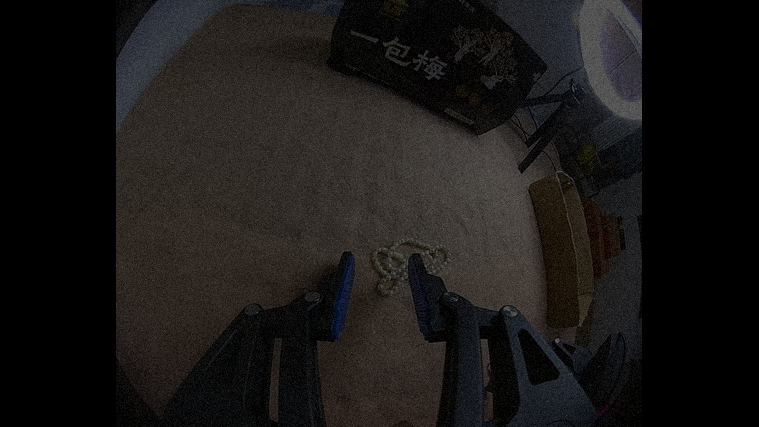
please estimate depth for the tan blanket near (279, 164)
13.5 cm
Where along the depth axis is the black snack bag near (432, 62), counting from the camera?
17.4 cm
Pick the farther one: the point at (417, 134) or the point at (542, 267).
The point at (542, 267)
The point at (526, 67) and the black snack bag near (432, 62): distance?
11.9 cm
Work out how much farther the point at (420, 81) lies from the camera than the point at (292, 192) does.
6.0 cm
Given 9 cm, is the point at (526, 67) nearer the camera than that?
No
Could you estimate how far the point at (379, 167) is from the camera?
16.9 cm
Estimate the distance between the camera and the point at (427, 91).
20.4 cm
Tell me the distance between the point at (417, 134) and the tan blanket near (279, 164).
13.8 cm
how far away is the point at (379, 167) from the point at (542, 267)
29.5 cm
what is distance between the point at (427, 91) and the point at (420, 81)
1.6 cm
